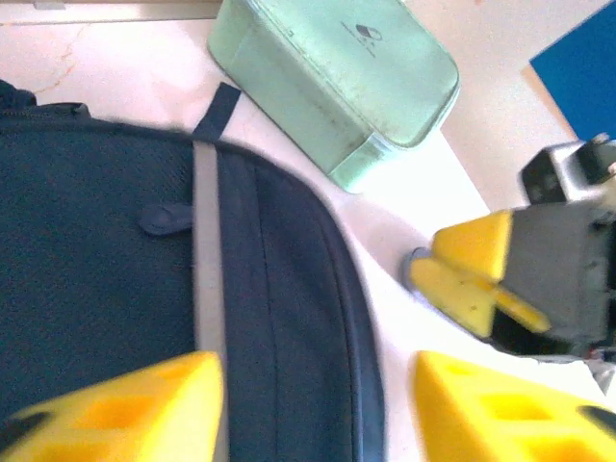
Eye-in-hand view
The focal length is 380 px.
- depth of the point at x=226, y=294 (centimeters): 22
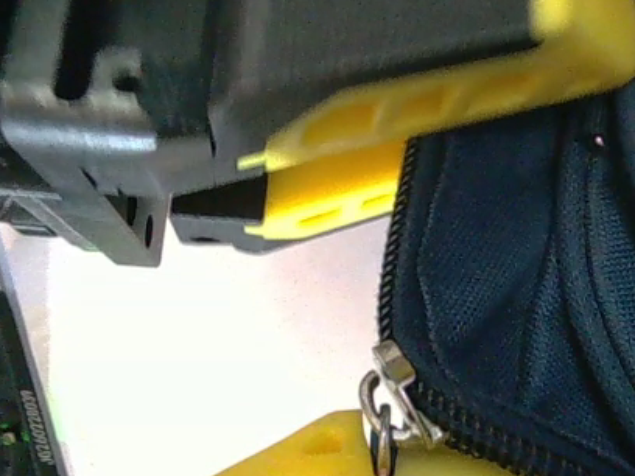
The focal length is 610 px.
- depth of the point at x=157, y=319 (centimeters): 28
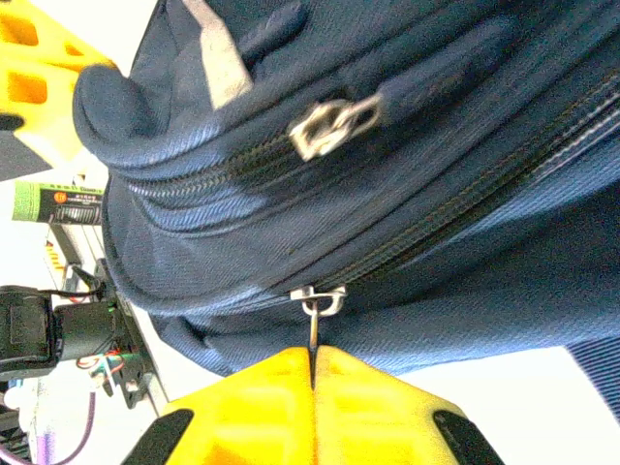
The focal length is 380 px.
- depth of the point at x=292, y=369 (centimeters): 8
